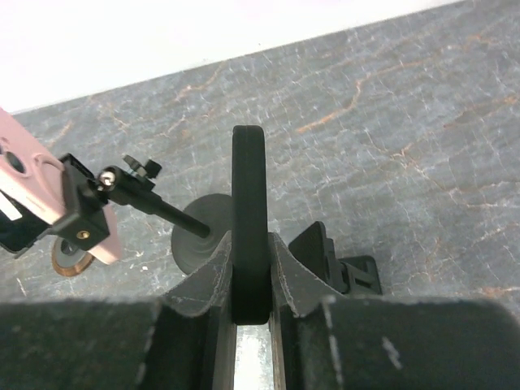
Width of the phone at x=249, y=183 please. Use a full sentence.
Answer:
To grasp the phone at x=249, y=183, the gripper must open about 1.2 cm.
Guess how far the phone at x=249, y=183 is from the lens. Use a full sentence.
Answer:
The estimated depth of the phone at x=249, y=183 from the camera is 11.7 cm.
